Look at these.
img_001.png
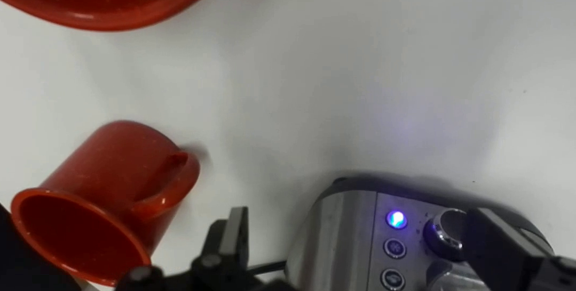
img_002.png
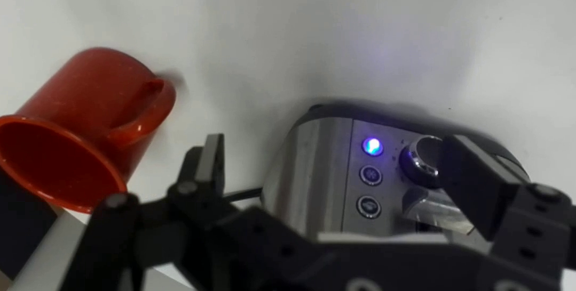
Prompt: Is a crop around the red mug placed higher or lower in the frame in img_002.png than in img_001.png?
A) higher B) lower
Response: A

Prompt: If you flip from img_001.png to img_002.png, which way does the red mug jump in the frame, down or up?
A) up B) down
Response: A

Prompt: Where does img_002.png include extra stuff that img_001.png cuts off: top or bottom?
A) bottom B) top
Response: A

